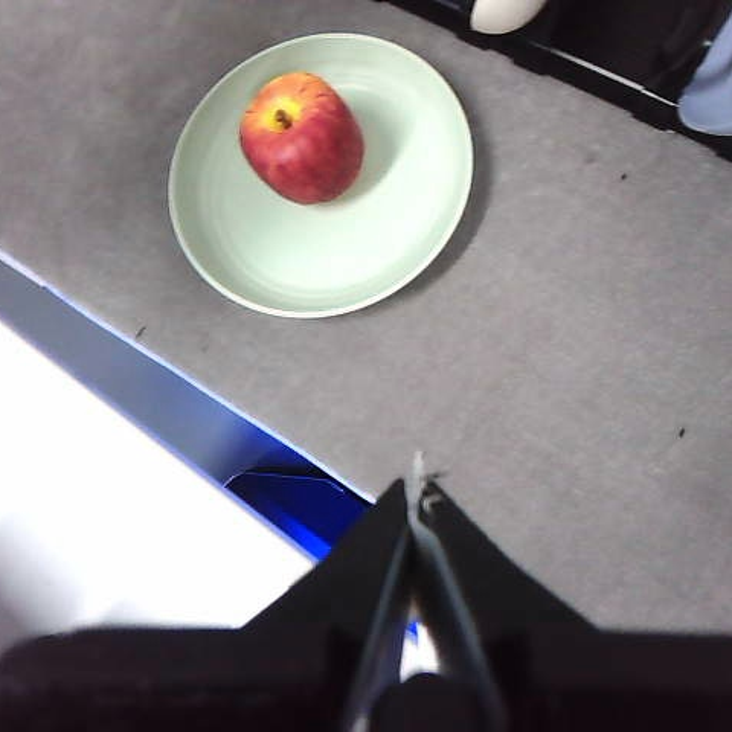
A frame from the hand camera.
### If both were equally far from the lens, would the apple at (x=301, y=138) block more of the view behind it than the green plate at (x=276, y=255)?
no

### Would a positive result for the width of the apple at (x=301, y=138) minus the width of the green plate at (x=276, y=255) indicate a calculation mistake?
yes

